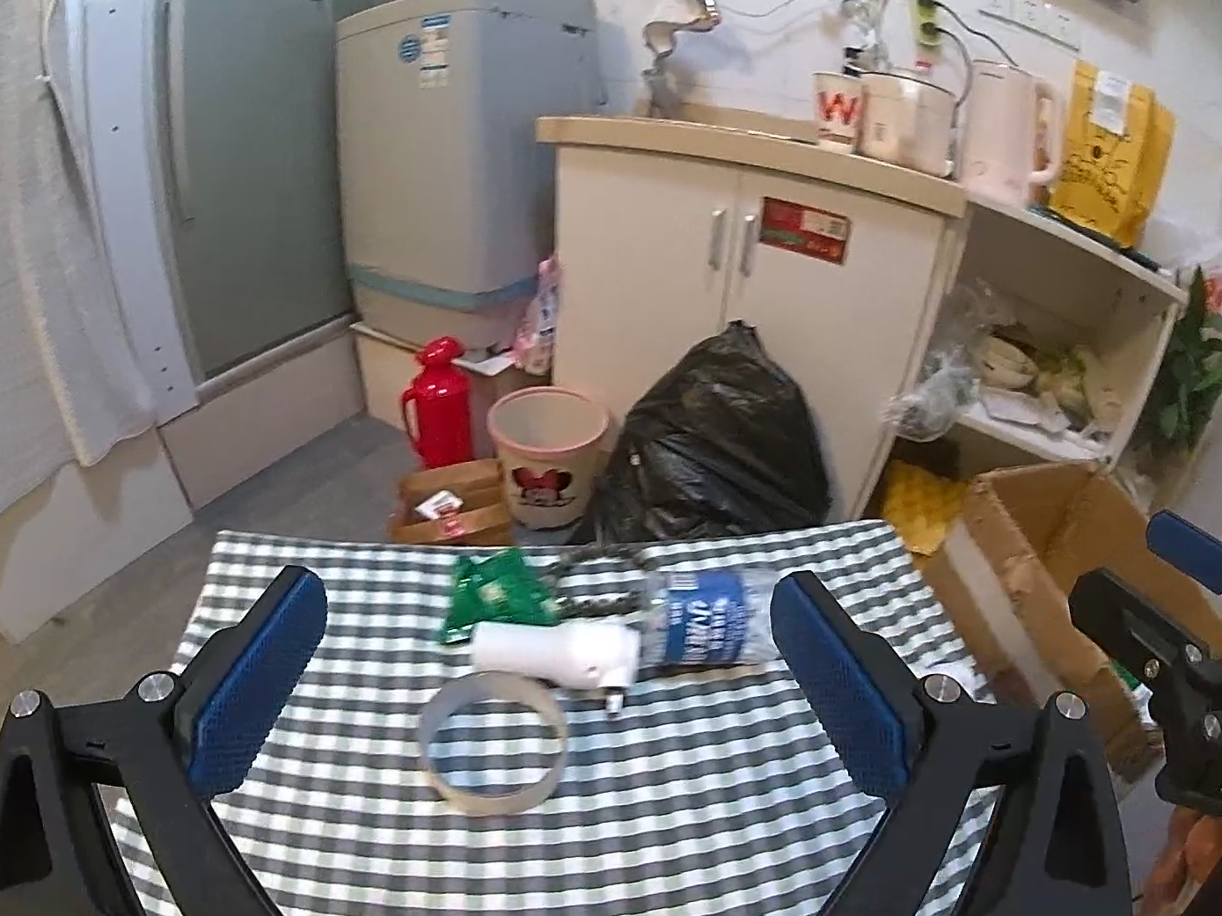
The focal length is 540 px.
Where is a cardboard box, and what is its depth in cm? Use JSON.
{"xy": [482, 523], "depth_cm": 81.1}
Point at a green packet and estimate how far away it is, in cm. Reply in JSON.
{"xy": [502, 587], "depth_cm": 34.2}
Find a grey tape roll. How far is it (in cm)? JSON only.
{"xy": [482, 686], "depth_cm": 29.0}
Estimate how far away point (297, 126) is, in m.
1.011
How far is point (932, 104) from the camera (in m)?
0.554
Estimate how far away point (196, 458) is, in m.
1.083
